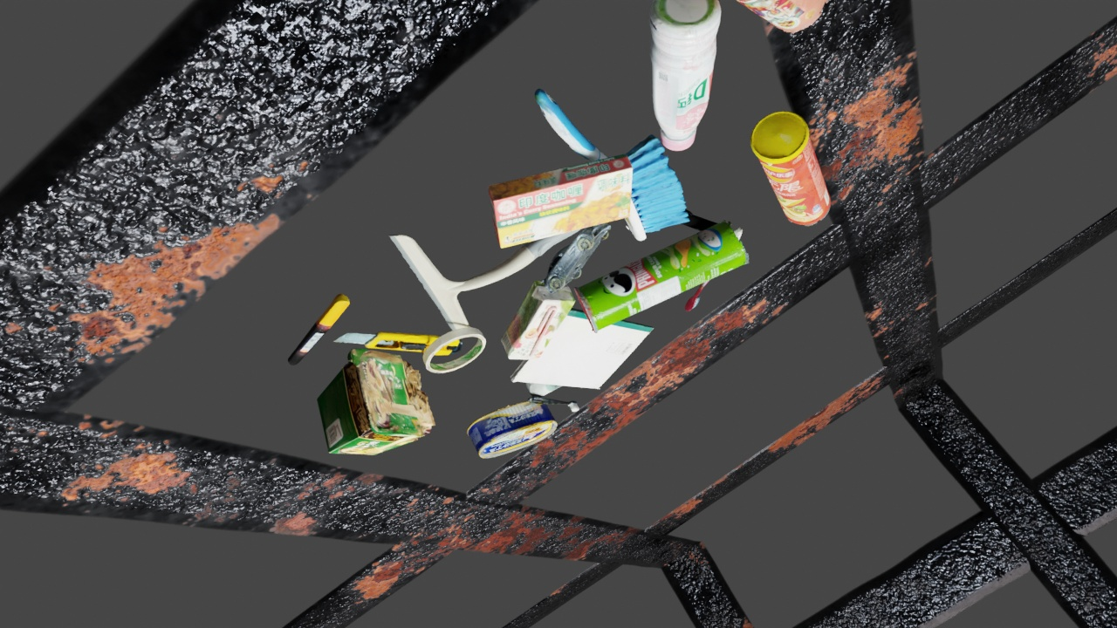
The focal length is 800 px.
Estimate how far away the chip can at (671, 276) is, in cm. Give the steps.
Opposite edges: (573, 308), (741, 231)
Real size across the line of sight ≈ 25.9 cm
Size in pixels = √((741 − 573)² + (308 − 231)²) = 185 px
Depth = focal length × real size / size in pixels = 800 × 25.9 / 185 = 112.0 cm
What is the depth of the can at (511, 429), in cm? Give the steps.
Opposite edges: (472, 444), (552, 414)
Real size across the line of sight ≈ 14.0 cm
Size in pixels = √((552 − 472)² + (444 − 414)²) = 85 px
Depth = focal length × real size / size in pixels = 800 × 14.0 / 85 = 131.8 cm
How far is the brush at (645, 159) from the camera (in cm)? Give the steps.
Opposite edges: (538, 88), (649, 233)
Real size across the line of sight ≈ 20.8 cm
Size in pixels = √((649 − 538)² + (233 − 88)²) = 183 px
Depth = focal length × real size / size in pixels = 800 × 20.8 / 183 = 90.9 cm
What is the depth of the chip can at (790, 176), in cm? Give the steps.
Opposite edges: (768, 114), (821, 220)
Real size across the line of sight ≈ 16.1 cm
Size in pixels = √((821 − 768)² + (220 − 114)²) = 119 px
Depth = focal length × real size / size in pixels = 800 × 16.1 / 119 = 108.2 cm
